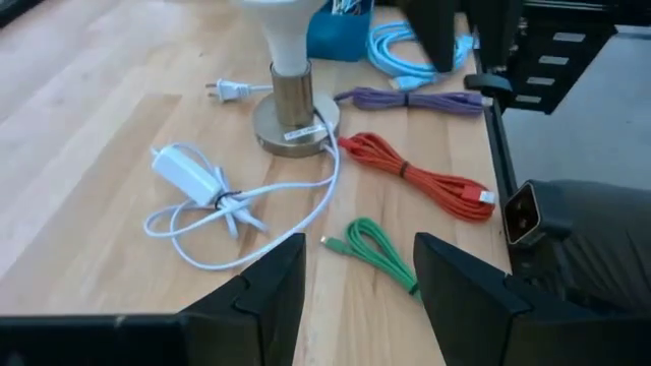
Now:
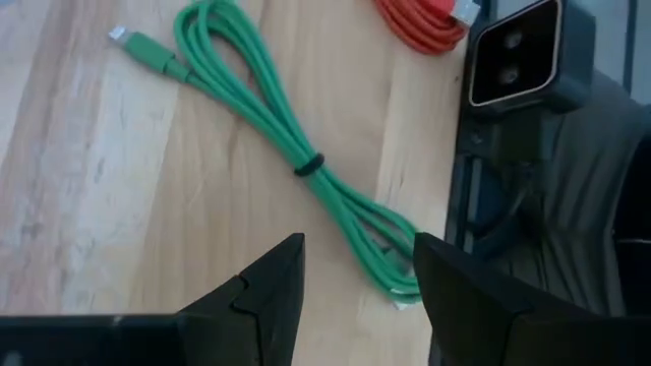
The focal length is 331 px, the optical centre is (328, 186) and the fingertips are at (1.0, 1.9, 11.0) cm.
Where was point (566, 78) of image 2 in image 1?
[548, 218]
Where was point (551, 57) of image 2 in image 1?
[536, 210]
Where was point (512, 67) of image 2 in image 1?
[523, 218]
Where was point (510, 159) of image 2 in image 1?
[546, 270]
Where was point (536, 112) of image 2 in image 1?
[547, 240]
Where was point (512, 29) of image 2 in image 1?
[518, 200]
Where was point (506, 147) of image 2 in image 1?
[542, 264]
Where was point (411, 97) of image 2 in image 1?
[471, 246]
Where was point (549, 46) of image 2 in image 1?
[533, 205]
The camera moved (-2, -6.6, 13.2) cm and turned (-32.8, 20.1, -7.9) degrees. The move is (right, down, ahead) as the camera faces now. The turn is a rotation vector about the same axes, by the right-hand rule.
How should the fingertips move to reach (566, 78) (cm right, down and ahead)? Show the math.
Match in image 1: (548, 218)
Lens distortion: small
With the camera's turn undone = (548, 218) rotated by (32.8, -20.1, 7.9) degrees = (424, 47)
Shift in x = 424 − 566 = -142 px
Pixels from centre = 424 − 328 = 96 px
Depth = (focal length × move right − pixels from centre × move ahead) / shift = (331 × (-2) − 96 × 13.2) / (-142) = (-662 − 1267.2) / (-142) = -1929.2 / (-142) = 13.6 cm
Right of the camera = (x − centre x) × depth / focal length = (566 − 328) × 13.6 / 331 = 9.8 cm
Down from the camera = (y − centre y) × depth / focal length = (78 − 186) × 13.6 / 331 = -4.4 cm
Offset = (right, down, depth) − fingertips = (9.8, -4.4, 13.6) − (1.0, 1.9, 11.0) = (8.8, -6.3, 2.6) cm
Between the fingers? no
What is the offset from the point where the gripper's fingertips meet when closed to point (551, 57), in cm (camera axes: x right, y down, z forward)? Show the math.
Match in image 1: (536, 210)
Lens distortion: small
With the camera's turn undone = (536, 210) rotated by (32.8, -20.1, 7.9) degrees = (418, 37)
Shift in x = 418 − 551 = -133 px
Pixels from centre = 418 − 328 = 90 px
Depth = (focal length × move right − pixels from centre × move ahead) / shift = (331 × (-2) − 90 × 13.2) / (-133) = (-662 − 1188) / (-133) = -1850 / (-133) = 13.9 cm
Right of the camera ≈ 9.5 cm
Down from the camera ≈ -5.5 cm
Offset = (right, down, depth) − fingertips = (9.5, -5.5, 13.9) − (1.0, 1.9, 11.0) = (8.5, -7.4, 2.9) cm
Between the fingers? no
